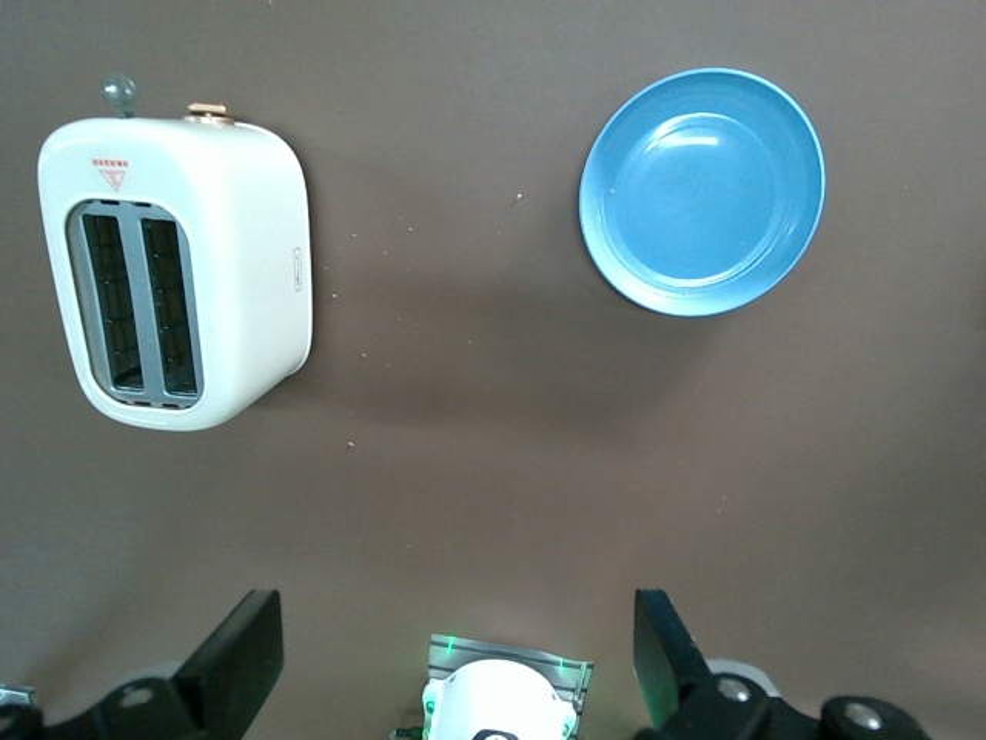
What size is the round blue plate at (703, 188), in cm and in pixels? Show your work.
Real span ≈ 19.7 cm
Opposite edges: (702, 70), (702, 315)
Apparent span = 315 - 70 = 245 px
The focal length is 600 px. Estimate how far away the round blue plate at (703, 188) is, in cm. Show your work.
Distance = focal length * real span / apparent span = 600 * 19.7 / 245 = 48.2 cm
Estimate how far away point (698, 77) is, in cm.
46.7
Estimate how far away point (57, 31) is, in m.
0.512
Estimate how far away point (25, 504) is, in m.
0.696
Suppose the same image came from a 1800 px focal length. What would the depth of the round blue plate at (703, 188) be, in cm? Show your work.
Distance = focal length * real span / apparent span = 1800 * 19.7 / 245 = 144.7 cm
